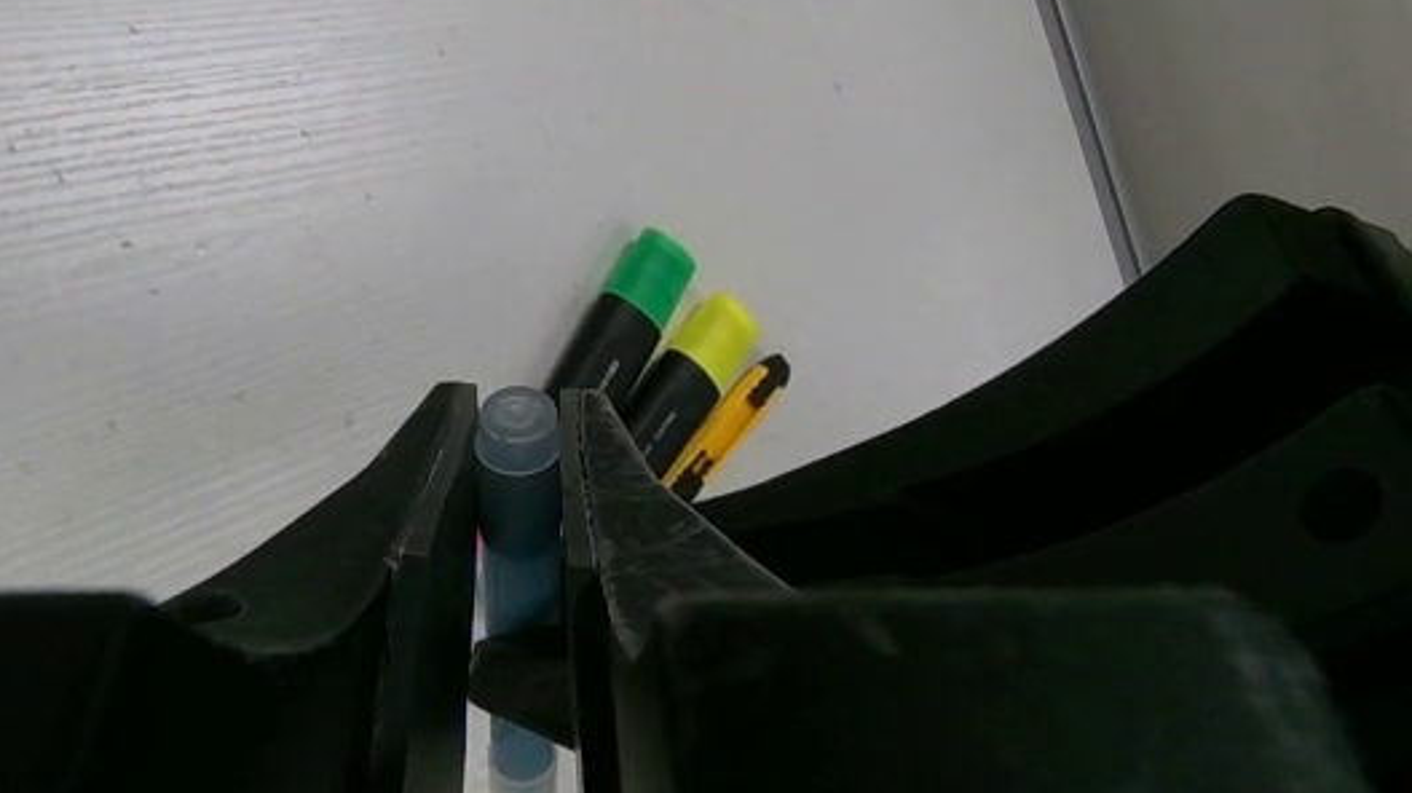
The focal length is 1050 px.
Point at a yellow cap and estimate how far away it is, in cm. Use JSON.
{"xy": [719, 333], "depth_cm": 38.4}
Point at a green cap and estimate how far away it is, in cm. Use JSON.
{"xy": [652, 271], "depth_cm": 37.2}
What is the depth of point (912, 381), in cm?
46.0
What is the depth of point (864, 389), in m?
0.44
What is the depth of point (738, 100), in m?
0.43
